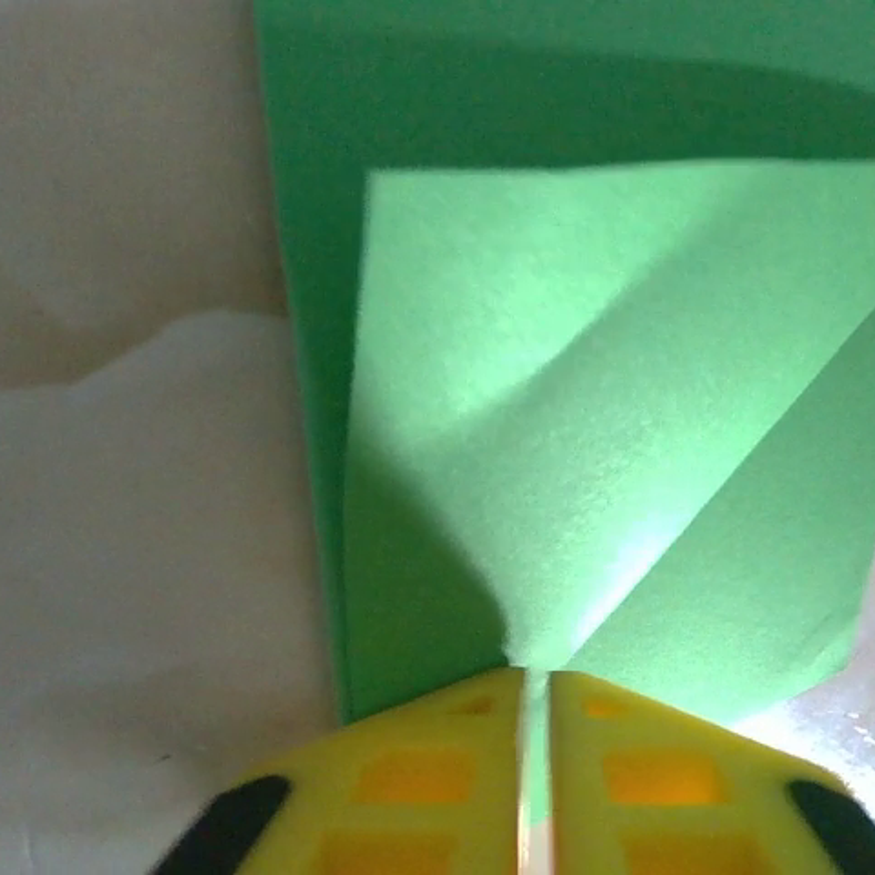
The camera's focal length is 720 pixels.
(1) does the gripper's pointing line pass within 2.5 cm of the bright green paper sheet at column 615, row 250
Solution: nope
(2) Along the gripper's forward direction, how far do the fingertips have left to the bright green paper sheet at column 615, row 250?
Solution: Close to 6 mm.
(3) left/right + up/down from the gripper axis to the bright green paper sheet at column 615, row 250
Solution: You'd move 8 mm right and 57 mm up.
